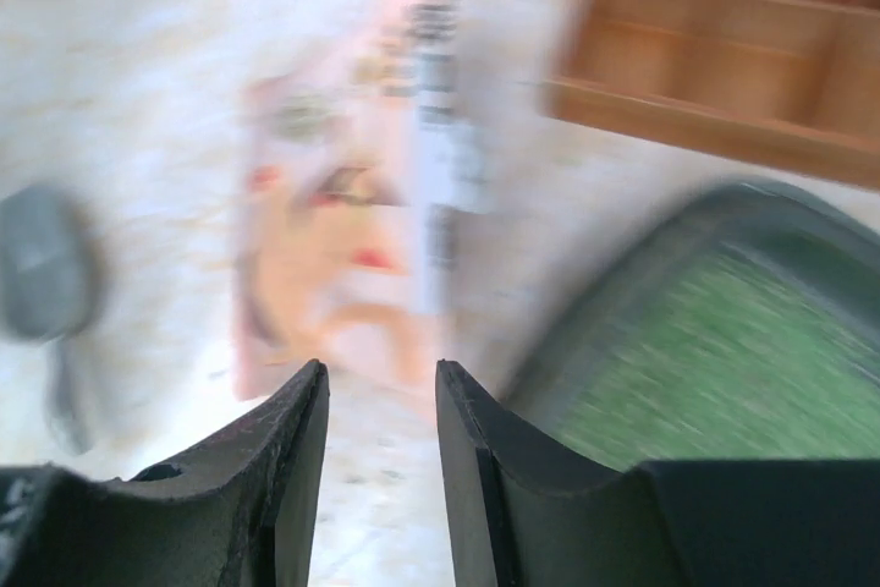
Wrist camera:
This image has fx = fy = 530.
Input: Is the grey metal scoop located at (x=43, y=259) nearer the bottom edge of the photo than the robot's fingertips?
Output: No.
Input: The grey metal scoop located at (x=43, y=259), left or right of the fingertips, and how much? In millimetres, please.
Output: Probably 300 millimetres to the left.
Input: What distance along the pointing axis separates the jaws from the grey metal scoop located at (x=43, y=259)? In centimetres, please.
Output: 23.4 centimetres forward.
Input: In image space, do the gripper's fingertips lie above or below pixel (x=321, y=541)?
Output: The gripper's fingertips appear above pixel (x=321, y=541) in the frame.
